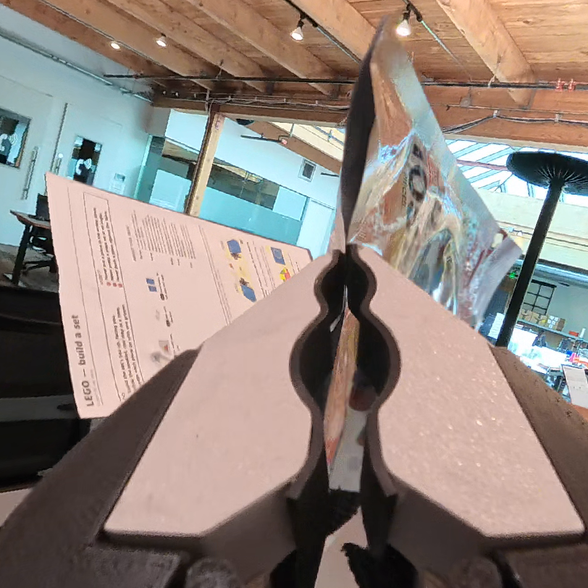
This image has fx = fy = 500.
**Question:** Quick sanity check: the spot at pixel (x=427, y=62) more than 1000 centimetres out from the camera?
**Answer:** No.

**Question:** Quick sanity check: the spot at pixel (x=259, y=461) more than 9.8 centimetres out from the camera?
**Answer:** No.

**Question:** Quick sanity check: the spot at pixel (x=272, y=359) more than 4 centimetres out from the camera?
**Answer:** Yes.

